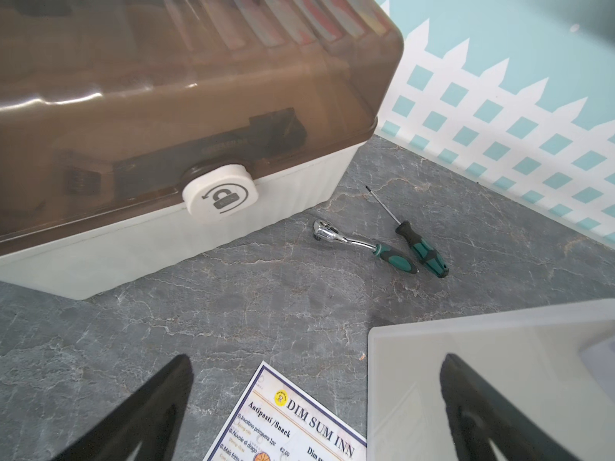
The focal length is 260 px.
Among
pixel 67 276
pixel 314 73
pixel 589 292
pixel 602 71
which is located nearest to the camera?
pixel 314 73

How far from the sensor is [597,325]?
13.7cm

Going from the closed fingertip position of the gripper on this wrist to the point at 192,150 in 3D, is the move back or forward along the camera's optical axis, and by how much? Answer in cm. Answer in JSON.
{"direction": "forward", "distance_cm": 6.4}

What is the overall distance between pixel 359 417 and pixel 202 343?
0.584 feet

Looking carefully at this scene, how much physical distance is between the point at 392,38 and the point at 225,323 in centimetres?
28.6

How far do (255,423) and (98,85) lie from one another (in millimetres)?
275

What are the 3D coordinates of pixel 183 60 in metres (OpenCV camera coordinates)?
(-0.062, -0.080, 0.129)

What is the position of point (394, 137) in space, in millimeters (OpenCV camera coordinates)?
(170, -170, 492)

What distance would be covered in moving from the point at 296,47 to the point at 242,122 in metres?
0.052

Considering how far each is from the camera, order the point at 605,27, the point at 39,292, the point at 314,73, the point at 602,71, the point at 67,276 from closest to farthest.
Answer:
the point at 314,73 → the point at 67,276 → the point at 39,292 → the point at 605,27 → the point at 602,71

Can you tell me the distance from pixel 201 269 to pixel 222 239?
4.1 centimetres

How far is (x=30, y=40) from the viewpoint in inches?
4.47

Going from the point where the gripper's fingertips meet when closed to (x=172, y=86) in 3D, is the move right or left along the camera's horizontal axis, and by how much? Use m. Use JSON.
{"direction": "left", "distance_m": 0.069}

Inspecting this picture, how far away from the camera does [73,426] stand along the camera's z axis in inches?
8.99

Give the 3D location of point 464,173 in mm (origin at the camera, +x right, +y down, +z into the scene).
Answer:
(309, -105, 497)

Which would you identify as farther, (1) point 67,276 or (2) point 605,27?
(2) point 605,27

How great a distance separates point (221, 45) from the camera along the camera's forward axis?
0.137m

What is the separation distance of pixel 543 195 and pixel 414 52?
362 mm

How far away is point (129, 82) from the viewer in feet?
0.394

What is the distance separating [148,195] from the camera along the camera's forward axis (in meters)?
0.172

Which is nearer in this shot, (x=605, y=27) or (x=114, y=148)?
(x=114, y=148)

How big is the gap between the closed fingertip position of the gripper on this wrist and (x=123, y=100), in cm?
13.9

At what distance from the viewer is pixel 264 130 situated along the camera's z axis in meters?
0.175

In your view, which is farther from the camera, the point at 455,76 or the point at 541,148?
the point at 541,148

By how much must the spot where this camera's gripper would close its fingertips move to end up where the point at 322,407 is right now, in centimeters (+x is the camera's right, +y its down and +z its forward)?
(1.3, 12.2, 17.3)

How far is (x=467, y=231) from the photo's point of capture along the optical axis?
40.7 centimetres

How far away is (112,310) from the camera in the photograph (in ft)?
0.878
